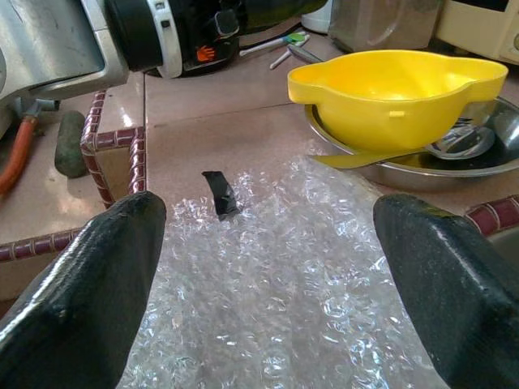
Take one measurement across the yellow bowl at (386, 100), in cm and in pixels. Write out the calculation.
True span ≈ 12.9 cm
Opposite edges: (292, 100), (485, 100)
Span in pixels = 485 - 292 = 193 px
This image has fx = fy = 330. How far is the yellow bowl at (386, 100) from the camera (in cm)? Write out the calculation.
Distance = focal length × true span / span in pixels = 330 × 12.9 / 193 = 22.1 cm
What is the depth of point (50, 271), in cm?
6.0
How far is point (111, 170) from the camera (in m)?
0.319
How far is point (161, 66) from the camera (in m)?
0.208
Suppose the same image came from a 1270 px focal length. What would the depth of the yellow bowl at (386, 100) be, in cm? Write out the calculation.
Distance = focal length × true span / span in pixels = 1270 × 12.9 / 193 = 84.9 cm
